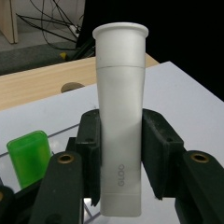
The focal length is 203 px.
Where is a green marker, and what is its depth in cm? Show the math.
Position in the image: (29, 156)
Edge pixels: (13, 165), (50, 152)
Size in the image = √((50 - 13)² + (165 - 152)²) = 39 px
Real size ≈ 2.4 cm
Distance = focal length × real size / size in the image = 203 × 2.4 / 39 = 12.5 cm
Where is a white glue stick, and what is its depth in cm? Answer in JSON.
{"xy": [120, 116], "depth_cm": 8.3}
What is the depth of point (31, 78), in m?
0.368
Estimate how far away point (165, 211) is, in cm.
23.2
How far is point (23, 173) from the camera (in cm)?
12.9
